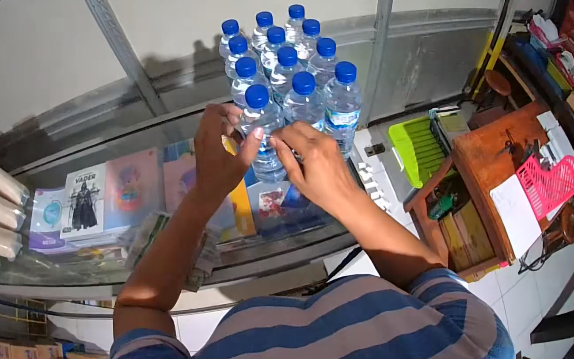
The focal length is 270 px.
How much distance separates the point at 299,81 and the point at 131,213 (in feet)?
1.635

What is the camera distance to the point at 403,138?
144.6 cm

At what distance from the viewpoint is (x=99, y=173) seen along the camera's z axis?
619 mm

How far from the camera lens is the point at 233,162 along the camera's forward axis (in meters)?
0.345

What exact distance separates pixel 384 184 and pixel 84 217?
5.313 ft

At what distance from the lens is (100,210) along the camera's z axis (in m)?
0.575

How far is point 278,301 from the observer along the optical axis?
35.9 centimetres

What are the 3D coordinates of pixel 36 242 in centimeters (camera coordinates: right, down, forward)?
(-72.1, 22.6, 53.6)

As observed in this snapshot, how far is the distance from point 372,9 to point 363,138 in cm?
96.2

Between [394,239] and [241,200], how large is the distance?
0.368 metres

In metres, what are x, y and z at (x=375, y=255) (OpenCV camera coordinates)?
(0.137, 0.117, 0.389)

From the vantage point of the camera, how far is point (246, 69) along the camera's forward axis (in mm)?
376

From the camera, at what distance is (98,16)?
709 millimetres

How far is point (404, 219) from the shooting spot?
1.601m

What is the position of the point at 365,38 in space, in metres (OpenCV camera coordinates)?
(0.424, -0.678, 1.194)

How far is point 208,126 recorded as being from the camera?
33.7cm

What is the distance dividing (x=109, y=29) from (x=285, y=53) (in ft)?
2.885

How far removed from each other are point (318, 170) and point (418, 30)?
1.416 meters
